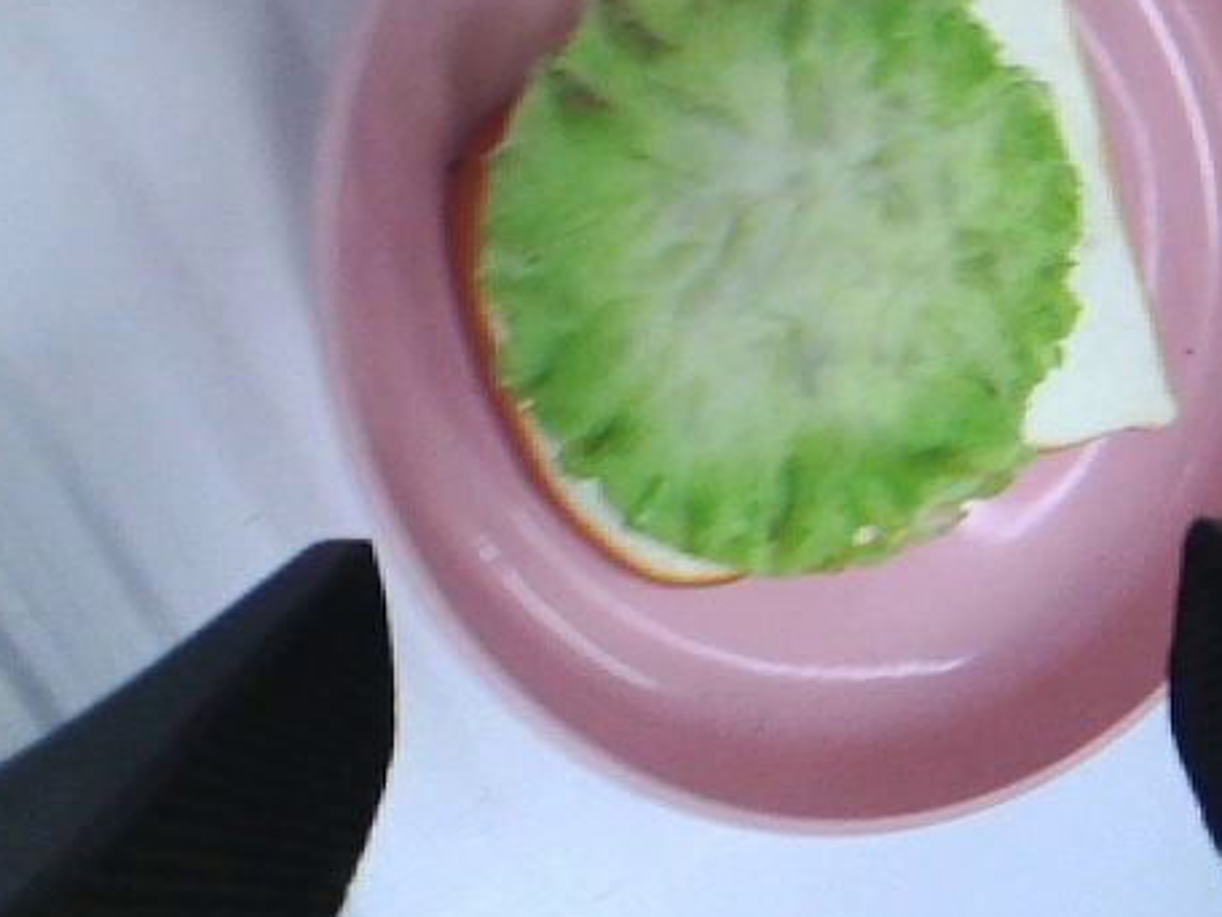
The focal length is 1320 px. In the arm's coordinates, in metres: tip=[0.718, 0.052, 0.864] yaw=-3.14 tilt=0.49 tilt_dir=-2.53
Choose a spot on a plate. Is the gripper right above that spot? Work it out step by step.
Plate: at (915, 687)
Spot straight below the gripper: (492, 401)
Gap right in the picture: about 0.091 m
Gap up in the picture: about -0.067 m
Picture right, in the arm's axes = (cos(yaw), sin(yaw)) = (cos(-3.14), sin(-3.14)) = (-1.000, -0.002)
Picture up, in the arm's axes = (-sin(yaw), cos(yaw)) = (0.002, -1.000)
Move = gap right * picture right + gap up * picture up = 0.091 * (-1.000, -0.002) + (-0.067) * (0.002, -1.000) = (-0.091, 0.067) m
Goal = tip + move = (0.718, 0.052) + (-0.091, 0.067) = (0.627, 0.119) m
Distance to move = sqrt((-0.091)^2 + 0.067^2) = 0.113 m
Lined up (within 0.02 m)? 0.113 >= 0.02, so no
